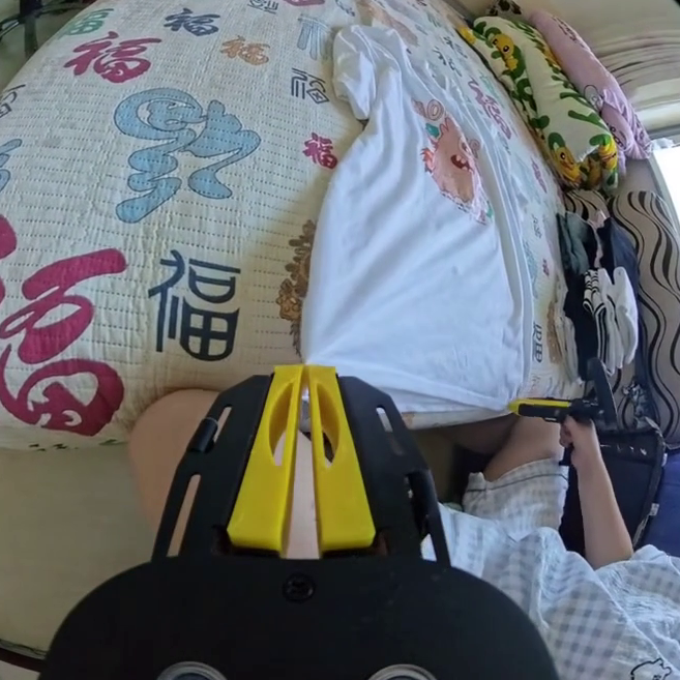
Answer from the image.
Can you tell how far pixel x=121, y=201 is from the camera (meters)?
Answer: 0.277m
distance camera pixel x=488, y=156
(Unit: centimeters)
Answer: 79.1cm
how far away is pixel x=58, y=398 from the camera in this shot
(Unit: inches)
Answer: 9.0in
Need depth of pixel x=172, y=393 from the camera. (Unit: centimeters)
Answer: 31.7cm
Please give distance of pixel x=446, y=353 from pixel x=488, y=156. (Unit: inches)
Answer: 28.2in
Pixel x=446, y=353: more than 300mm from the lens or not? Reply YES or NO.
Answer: YES
